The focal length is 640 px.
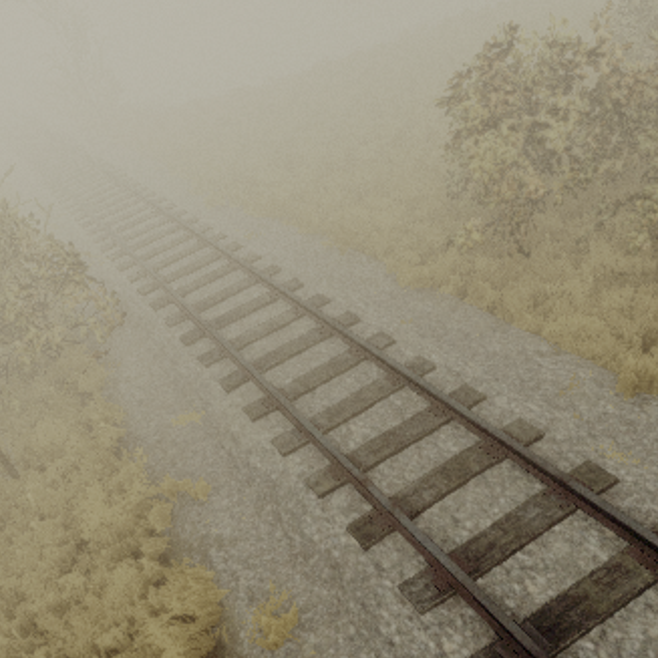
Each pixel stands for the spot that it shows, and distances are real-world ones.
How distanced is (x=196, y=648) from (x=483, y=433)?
4.10 m

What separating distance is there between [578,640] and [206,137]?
995 inches

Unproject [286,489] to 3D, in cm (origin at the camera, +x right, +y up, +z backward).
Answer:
(-52, -202, -772)

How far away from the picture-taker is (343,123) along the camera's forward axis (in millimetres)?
22361

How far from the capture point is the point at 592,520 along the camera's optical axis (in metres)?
6.15

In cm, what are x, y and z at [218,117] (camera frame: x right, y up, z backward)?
(-444, 814, -2755)

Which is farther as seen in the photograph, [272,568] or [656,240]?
[656,240]

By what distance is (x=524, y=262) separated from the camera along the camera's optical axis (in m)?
11.5

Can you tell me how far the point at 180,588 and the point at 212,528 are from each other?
3.20 feet

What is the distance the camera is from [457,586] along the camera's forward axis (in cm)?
578

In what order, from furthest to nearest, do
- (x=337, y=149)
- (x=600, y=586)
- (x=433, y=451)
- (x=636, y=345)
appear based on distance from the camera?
(x=337, y=149) > (x=636, y=345) > (x=433, y=451) > (x=600, y=586)

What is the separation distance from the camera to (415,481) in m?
7.16

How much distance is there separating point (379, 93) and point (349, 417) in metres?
17.5

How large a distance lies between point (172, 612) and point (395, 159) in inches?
560

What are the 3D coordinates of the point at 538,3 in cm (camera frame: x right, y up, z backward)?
(875, 1326, -2988)

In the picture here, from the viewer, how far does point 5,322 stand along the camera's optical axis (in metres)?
12.4

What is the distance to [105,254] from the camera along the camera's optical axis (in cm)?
1728

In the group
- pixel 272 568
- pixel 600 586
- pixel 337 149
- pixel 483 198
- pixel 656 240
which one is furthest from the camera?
pixel 337 149

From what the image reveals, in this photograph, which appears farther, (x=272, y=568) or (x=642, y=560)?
(x=272, y=568)

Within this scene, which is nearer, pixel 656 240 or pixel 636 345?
pixel 636 345

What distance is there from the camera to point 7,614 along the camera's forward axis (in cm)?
787

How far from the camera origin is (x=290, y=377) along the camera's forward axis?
9.86 meters
